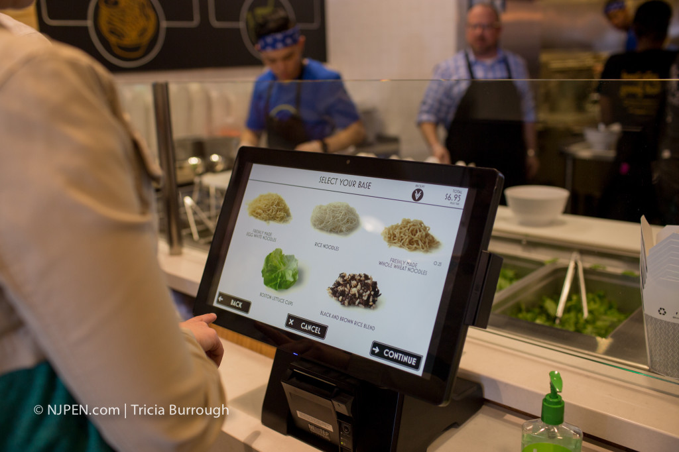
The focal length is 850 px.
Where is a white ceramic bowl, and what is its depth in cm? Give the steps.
Position in the image: (536, 203)
Endpoints: (507, 203), (565, 203)
Apparent span = 565 - 507 = 58 px
Physical span ≈ 14.2 cm
Distance = focal length * physical span / apparent span = 850 * 14.2 / 58 = 208.1 cm
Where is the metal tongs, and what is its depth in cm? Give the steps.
Position in the image: (567, 286)
Endpoints: (558, 323), (577, 252)
Apparent span = sqrt((577 - 558)^2 + (323 - 252)^2) = 73 px
Physical span ≈ 16.5 cm
Distance = focal length * physical span / apparent span = 850 * 16.5 / 73 = 192.1 cm
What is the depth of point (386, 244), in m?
1.299
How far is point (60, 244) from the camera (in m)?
0.976
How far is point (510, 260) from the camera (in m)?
2.073
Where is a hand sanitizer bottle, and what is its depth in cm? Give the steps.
Position in the image: (552, 425)
Endpoints: (548, 451), (556, 371)
Apparent span = sqrt((556 - 548)^2 + (451 - 371)^2) = 80 px
Physical span ≈ 12.0 cm
Distance = focal length * physical span / apparent span = 850 * 12.0 / 80 = 127.5 cm
